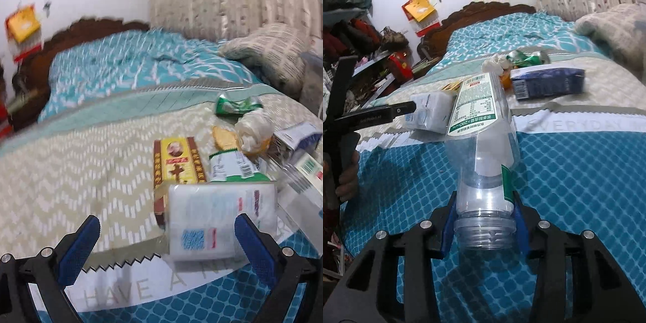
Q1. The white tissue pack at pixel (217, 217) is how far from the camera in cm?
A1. 12.0cm

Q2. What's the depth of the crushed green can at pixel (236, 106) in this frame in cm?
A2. 29.6cm

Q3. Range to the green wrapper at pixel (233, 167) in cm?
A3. 18.1cm

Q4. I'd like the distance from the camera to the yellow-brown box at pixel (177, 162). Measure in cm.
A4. 20.5cm

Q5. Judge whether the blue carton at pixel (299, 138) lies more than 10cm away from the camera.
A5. yes

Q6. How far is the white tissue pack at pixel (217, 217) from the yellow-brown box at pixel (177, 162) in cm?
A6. 9.8cm

